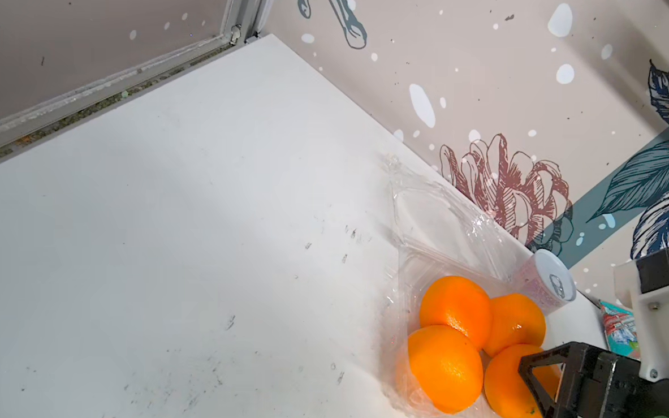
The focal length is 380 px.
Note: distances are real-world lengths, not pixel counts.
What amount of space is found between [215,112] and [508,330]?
37.0 cm

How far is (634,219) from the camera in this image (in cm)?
53.3

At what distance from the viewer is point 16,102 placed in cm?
38.8

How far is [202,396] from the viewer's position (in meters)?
0.27

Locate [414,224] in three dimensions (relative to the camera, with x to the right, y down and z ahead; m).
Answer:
(0.106, 0.019, 0.483)

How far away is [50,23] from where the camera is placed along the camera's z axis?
1.228 feet

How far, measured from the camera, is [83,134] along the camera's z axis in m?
0.35

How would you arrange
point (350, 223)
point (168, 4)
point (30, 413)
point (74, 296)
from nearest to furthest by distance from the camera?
point (30, 413) → point (74, 296) → point (350, 223) → point (168, 4)

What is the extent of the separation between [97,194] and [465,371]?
1.037ft

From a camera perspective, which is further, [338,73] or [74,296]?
[338,73]

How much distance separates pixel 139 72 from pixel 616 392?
55.0 cm

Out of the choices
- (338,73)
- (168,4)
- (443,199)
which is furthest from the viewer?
(338,73)

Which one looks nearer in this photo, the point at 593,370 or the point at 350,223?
the point at 593,370

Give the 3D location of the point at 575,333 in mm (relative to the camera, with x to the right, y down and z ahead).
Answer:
(361, 173, 506)

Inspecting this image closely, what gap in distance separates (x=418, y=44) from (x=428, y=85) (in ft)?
0.17

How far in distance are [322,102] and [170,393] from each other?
1.272 ft

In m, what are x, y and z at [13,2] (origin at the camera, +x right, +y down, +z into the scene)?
(-0.229, -0.138, 0.339)

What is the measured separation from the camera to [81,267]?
0.29m

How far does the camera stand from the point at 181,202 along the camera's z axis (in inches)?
13.95

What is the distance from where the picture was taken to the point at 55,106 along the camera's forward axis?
418 mm

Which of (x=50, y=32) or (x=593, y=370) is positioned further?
(x=50, y=32)

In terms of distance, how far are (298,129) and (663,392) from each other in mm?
426

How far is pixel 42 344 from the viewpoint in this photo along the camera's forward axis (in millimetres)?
253
